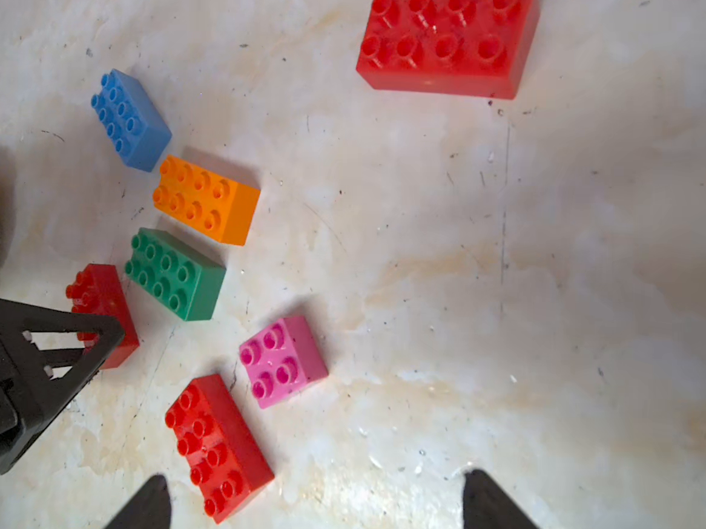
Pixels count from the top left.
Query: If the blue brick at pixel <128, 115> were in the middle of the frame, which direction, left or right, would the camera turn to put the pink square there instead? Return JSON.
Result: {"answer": "right"}
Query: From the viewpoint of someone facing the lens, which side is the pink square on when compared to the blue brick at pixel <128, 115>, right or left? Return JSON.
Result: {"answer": "left"}
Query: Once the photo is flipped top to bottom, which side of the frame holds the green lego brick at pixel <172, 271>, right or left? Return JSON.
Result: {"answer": "left"}
